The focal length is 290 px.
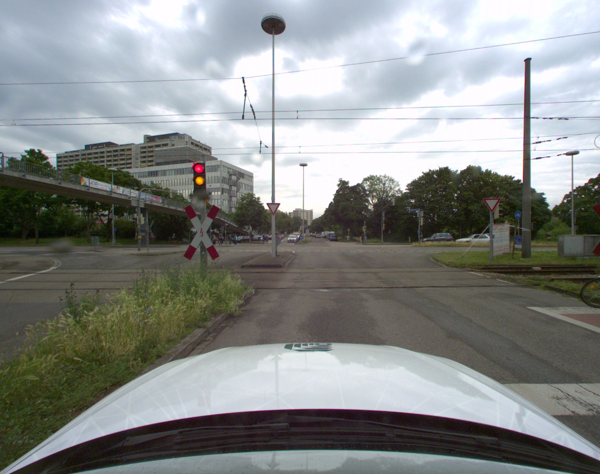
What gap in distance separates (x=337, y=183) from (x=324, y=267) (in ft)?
186

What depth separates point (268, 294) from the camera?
7422 millimetres

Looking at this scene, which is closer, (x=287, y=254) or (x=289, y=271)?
(x=289, y=271)

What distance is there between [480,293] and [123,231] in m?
70.6

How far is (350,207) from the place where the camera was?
211 feet

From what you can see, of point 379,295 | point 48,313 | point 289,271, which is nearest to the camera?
point 48,313

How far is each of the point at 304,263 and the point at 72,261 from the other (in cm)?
1332

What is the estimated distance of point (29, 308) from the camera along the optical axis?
6169 millimetres

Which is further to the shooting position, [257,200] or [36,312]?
[257,200]

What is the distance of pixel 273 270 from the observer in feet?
40.8

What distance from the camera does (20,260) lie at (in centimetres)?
1762

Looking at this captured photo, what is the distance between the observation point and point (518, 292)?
737 centimetres

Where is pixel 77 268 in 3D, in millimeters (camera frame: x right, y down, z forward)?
(-10739, 1473, 14260)

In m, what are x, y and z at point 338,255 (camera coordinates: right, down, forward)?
(2.52, 1.16, 18.59)

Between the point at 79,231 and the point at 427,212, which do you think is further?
the point at 79,231

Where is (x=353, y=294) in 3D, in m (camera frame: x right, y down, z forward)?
(1.36, 1.41, 7.26)

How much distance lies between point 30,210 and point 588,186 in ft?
331

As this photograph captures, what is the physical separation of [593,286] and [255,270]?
10.4m

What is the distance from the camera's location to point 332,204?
228ft

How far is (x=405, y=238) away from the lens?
5847cm

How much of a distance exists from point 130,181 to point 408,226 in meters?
57.2

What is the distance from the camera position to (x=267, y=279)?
9.98 meters

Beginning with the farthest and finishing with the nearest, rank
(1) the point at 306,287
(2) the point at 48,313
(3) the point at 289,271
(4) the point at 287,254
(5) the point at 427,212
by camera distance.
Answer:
(5) the point at 427,212 → (4) the point at 287,254 → (3) the point at 289,271 → (1) the point at 306,287 → (2) the point at 48,313
